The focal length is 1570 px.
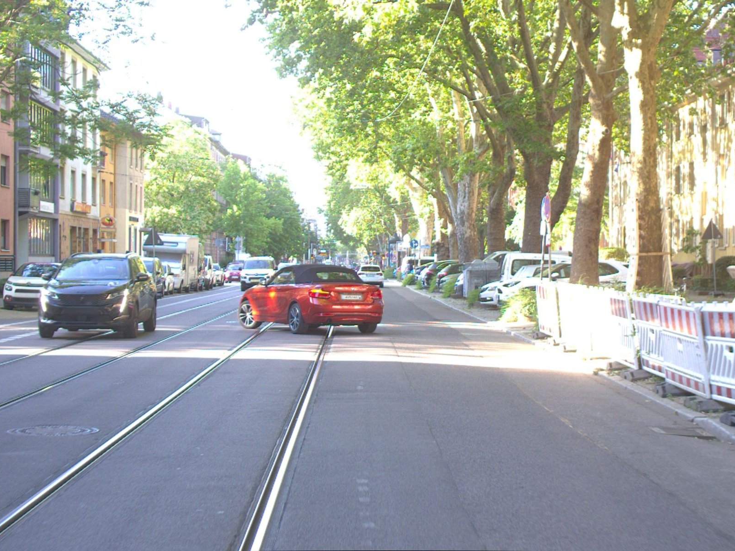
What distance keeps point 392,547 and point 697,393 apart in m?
9.78

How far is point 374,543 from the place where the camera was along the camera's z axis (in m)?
8.44

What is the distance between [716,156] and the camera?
79.4 meters

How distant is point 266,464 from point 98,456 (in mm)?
1385

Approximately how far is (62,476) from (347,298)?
66.4 ft

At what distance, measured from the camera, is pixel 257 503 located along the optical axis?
32.2 ft

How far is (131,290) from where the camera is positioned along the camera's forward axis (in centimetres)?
3023

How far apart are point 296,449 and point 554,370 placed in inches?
408

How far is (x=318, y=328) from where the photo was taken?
3161 cm

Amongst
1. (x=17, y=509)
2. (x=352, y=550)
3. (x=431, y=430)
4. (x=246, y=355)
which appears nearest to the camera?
(x=352, y=550)

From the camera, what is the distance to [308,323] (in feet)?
105

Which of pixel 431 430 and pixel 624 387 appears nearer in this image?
pixel 431 430

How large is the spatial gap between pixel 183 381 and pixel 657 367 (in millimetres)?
6056

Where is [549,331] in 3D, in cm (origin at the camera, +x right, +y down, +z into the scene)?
(362, 112, 3127)

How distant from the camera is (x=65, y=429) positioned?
45.5 ft

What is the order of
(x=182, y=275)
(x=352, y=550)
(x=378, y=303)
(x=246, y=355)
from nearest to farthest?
(x=352, y=550), (x=246, y=355), (x=378, y=303), (x=182, y=275)

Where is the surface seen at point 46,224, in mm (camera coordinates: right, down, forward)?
(-15769, -2486, 77410)

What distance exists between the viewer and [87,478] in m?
10.9

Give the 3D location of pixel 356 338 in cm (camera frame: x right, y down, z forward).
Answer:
(-21, 120, 3018)

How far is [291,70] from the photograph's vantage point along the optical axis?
209 ft

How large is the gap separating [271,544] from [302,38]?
4875cm

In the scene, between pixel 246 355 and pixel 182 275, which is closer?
pixel 246 355

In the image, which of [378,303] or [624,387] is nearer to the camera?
[624,387]
